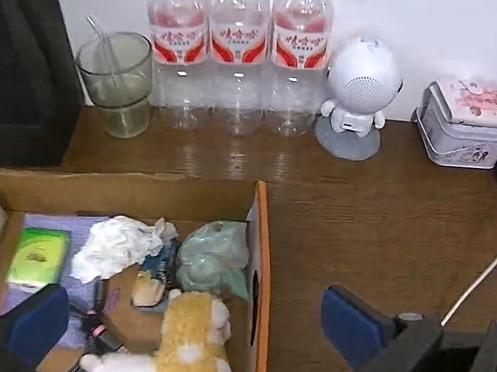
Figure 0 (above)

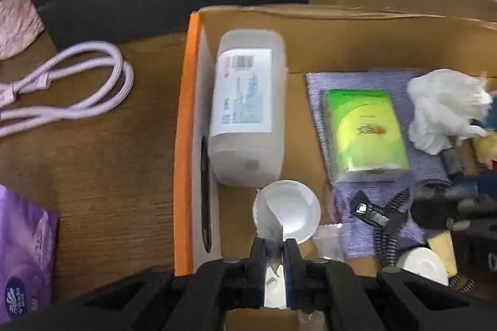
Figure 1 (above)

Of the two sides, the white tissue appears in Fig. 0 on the left.
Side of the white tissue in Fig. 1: right.
